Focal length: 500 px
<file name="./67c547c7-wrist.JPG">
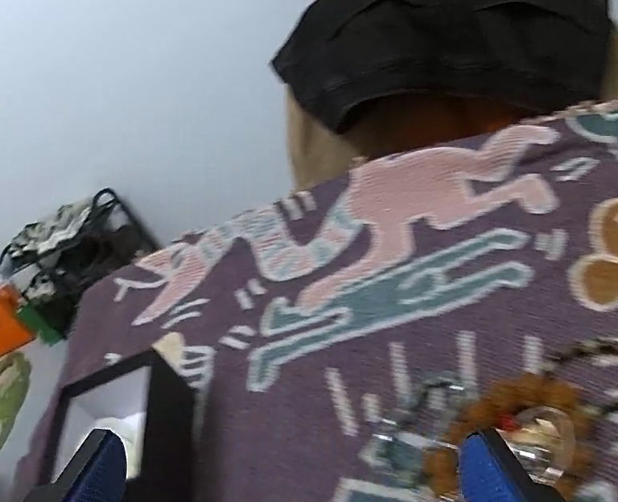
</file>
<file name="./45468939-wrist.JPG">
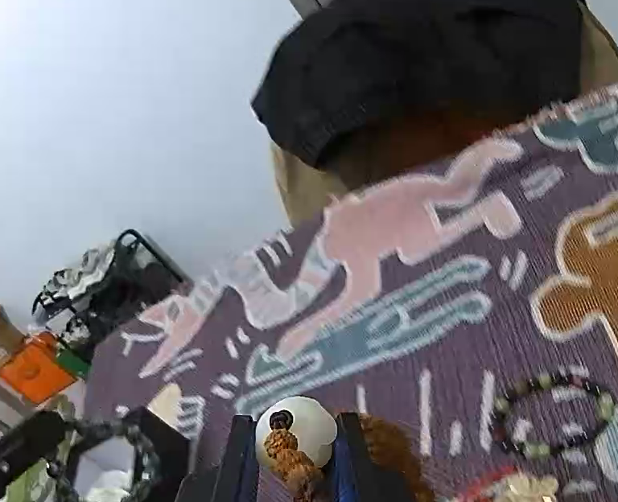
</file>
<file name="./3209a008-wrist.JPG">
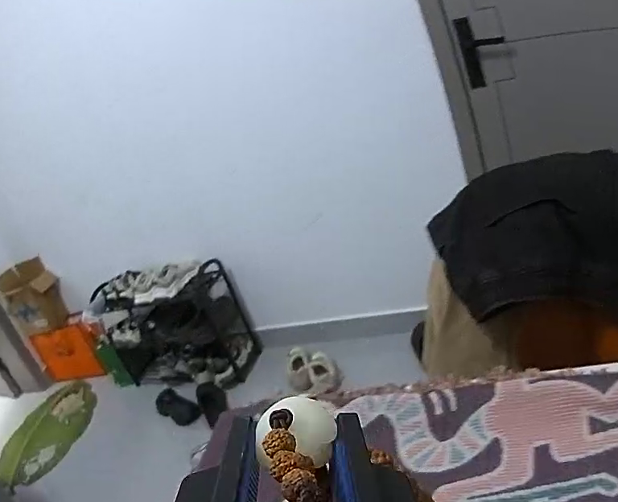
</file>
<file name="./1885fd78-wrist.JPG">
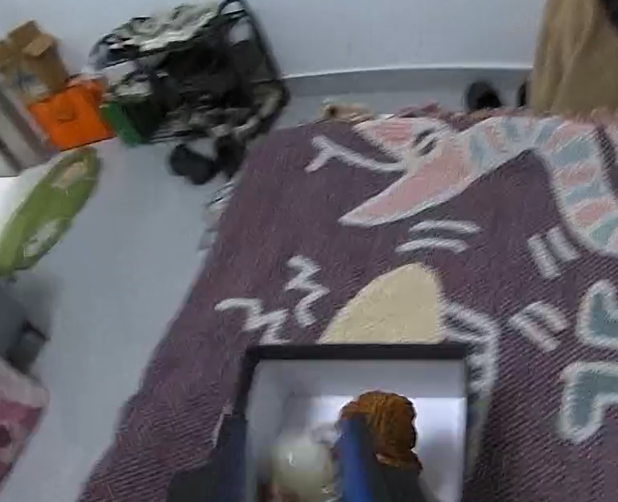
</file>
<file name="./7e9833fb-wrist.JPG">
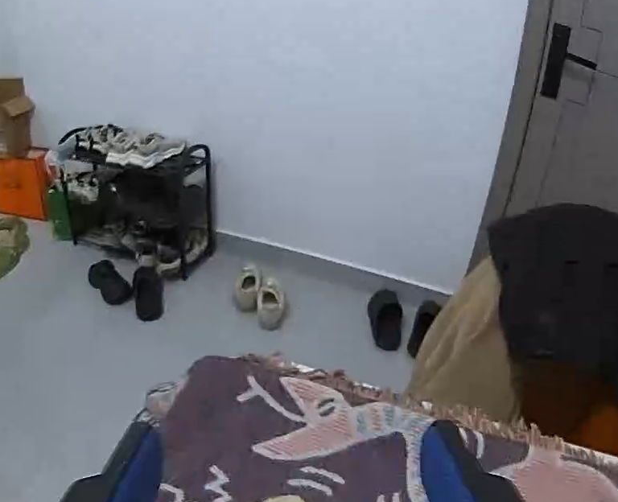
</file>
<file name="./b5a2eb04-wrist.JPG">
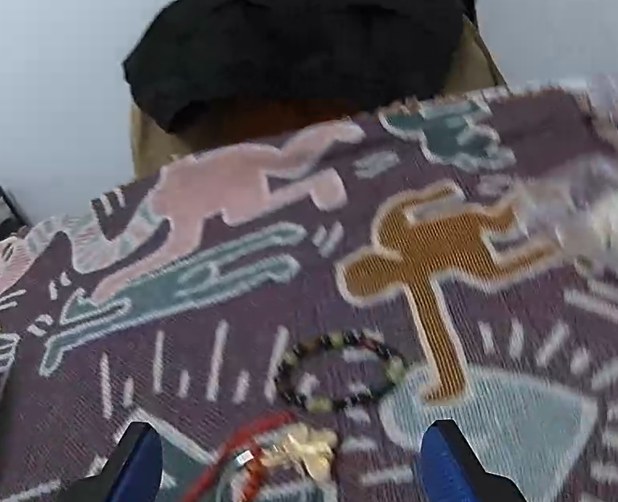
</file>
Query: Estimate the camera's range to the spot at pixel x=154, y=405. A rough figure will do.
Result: 12 in.
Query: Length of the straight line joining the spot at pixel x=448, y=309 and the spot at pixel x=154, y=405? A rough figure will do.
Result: 8 in.
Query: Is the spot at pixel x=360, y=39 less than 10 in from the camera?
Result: No.
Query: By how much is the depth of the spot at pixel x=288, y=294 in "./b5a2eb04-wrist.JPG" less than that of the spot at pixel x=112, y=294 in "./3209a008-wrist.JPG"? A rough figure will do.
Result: 66 in.
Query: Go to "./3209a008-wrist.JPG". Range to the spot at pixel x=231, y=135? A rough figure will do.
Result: 71 in.
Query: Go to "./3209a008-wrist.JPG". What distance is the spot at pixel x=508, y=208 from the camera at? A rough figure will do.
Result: 27 in.
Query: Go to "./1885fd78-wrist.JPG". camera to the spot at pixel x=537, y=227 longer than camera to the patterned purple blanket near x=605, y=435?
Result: Yes.
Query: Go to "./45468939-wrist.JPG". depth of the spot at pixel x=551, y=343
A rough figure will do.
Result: 11 in.
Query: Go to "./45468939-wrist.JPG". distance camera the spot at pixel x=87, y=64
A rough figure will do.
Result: 62 in.
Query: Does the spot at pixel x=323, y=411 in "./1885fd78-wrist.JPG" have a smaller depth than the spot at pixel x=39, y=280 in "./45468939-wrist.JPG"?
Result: Yes.
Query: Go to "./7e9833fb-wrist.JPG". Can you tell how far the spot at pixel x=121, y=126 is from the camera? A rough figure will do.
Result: 77 in.
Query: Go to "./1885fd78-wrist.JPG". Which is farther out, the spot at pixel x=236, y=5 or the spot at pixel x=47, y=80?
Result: The spot at pixel x=47, y=80.
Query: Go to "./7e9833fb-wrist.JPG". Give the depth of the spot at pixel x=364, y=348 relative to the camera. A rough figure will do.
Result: 67 in.
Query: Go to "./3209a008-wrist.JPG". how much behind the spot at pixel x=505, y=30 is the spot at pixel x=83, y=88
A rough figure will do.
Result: 18 in.
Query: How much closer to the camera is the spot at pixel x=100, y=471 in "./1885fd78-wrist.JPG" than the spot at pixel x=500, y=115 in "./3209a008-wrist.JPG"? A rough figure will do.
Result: 50 in.
